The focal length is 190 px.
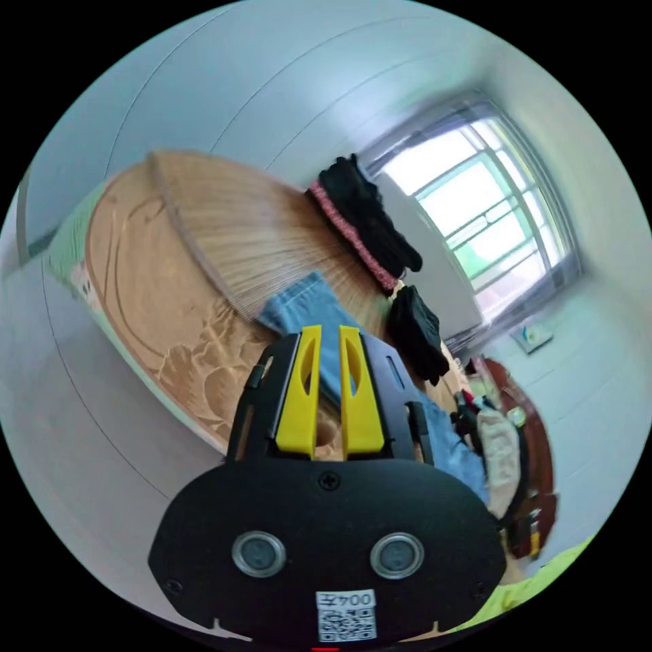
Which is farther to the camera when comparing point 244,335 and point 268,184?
point 268,184

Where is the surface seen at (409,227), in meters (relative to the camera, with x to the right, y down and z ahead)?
(1.250, -1.598, 2.529)

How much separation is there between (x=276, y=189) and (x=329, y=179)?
14.12 inches

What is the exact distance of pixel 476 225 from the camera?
224.3 cm

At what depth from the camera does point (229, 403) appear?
1.010ft

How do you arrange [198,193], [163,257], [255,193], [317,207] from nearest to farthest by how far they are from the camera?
[163,257]
[198,193]
[255,193]
[317,207]

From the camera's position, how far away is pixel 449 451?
0.648 meters

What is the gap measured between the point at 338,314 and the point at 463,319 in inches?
134.13

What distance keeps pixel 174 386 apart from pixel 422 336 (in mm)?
840

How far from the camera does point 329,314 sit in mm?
481

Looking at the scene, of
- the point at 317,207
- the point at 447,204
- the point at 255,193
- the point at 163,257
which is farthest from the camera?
the point at 447,204

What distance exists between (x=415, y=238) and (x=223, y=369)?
123.84 inches

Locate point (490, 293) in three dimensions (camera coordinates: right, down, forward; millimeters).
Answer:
(2920, -708, 2672)

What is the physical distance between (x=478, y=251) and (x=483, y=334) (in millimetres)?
1469

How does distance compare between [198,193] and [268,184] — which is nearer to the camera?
[198,193]

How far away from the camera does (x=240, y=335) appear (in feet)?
1.000

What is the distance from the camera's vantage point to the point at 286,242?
1.797 ft

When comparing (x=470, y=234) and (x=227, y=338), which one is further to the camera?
(x=470, y=234)

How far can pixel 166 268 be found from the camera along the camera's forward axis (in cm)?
25.2

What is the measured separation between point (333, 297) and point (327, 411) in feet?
1.000

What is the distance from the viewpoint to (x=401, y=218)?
2.491 m

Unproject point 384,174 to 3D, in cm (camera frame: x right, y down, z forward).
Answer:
(85.5, -238.9, 223.9)

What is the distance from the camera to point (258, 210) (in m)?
0.500
